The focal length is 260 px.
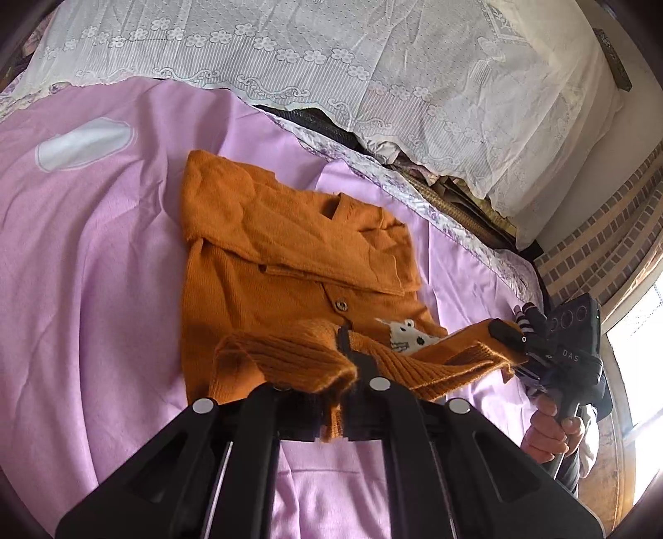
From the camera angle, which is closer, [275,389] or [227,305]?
[275,389]

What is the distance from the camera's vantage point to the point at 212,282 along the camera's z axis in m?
0.18

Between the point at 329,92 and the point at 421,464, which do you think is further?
the point at 329,92

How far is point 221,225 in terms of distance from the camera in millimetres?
212

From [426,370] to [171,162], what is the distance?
1.100ft

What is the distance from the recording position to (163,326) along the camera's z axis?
0.488 ft

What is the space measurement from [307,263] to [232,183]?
0.12m

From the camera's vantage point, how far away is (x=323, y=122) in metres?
0.57

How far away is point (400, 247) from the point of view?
0.38 metres

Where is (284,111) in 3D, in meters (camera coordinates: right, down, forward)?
(-0.113, -0.399, 0.541)

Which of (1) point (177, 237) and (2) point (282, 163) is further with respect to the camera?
(2) point (282, 163)

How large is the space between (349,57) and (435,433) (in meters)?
0.65

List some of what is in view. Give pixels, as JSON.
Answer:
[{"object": "pink bedsheet", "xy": [90, 257]}]

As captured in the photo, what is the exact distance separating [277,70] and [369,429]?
642mm

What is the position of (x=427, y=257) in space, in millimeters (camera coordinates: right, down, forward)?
(180, -26, 447)

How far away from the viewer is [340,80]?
0.48m

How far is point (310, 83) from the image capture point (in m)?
0.48

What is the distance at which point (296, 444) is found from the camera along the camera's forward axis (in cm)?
15.3
